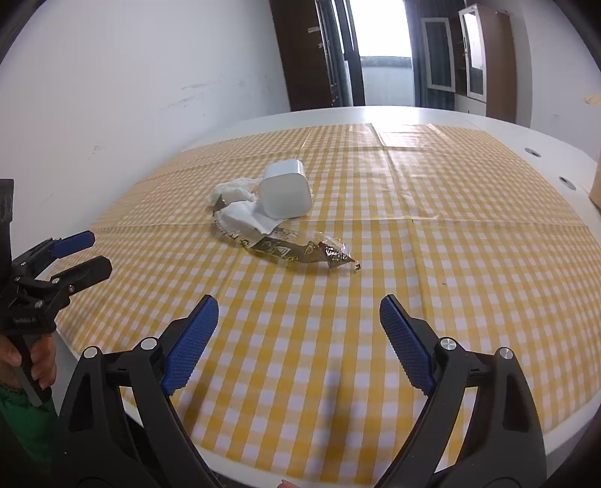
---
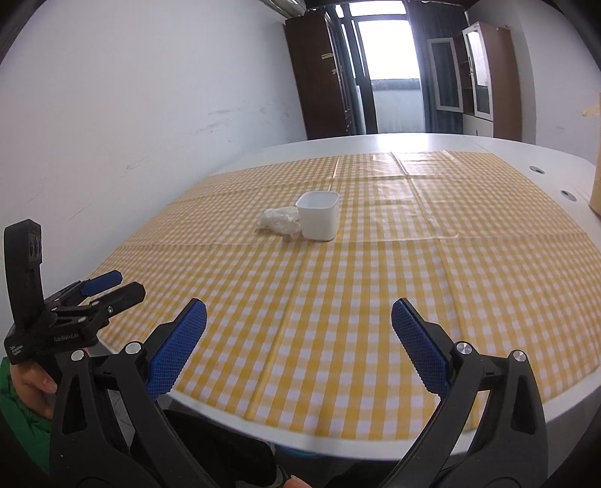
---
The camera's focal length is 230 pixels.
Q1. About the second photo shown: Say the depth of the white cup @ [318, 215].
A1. Approx. 33.5 centimetres.

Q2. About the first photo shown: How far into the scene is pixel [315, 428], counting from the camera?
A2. Approx. 11.4 centimetres.

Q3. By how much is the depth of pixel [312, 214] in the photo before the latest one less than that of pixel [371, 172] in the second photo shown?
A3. 27.1 centimetres.

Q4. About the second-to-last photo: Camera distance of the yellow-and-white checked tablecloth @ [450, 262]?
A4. Approx. 19.5 centimetres.

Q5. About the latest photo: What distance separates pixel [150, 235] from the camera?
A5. Approx. 54.3 centimetres.

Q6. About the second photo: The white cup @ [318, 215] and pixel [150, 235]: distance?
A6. Approx. 48.8 centimetres.

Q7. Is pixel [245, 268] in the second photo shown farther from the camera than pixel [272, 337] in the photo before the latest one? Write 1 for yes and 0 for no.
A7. 1

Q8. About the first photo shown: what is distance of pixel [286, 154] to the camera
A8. Approx. 49.3 centimetres.

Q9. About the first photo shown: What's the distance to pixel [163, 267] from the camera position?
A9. Approx. 26.6 centimetres.

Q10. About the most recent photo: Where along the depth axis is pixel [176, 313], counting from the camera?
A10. Approx. 28.3 centimetres.

